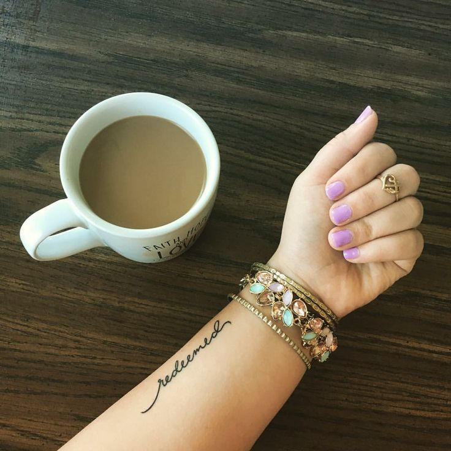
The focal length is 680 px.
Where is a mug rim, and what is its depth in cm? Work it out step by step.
Pixel: (151, 230)
Edges: (62, 180), (220, 165)
Apparent span = sqrt((220 - 62)^2 + (180 - 165)^2) = 159 px
Real span: about 8.9 cm
Depth = focal length * real span / apparent span = 680 * 8.9 / 159 = 38.1 cm
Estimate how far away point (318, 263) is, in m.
0.435
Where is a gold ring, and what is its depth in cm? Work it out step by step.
Pixel: (390, 184)
Edges: (383, 174), (398, 199)
Apparent span = sqrt((398 - 383)^2 + (199 - 174)^2) = 29 px
Real span: about 1.8 cm
Depth = focal length * real span / apparent span = 680 * 1.8 / 29 = 42.2 cm
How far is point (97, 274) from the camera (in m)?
0.449
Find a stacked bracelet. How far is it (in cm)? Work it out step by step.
Pixel: (294, 308)
Edges: (251, 268), (336, 347)
Apparent span = sqrt((336 - 251)^2 + (347 - 268)^2) = 116 px
Real span: about 7.2 cm
Depth = focal length * real span / apparent span = 680 * 7.2 / 116 = 42.2 cm
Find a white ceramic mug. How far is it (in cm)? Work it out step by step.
Pixel: (95, 225)
Edges: (35, 258), (204, 122)
Apparent span = sqrt((204 - 35)^2 + (258 - 122)^2) = 217 px
Real span: about 12.6 cm
Depth = focal length * real span / apparent span = 680 * 12.6 / 217 = 39.5 cm
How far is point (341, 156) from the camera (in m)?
0.429
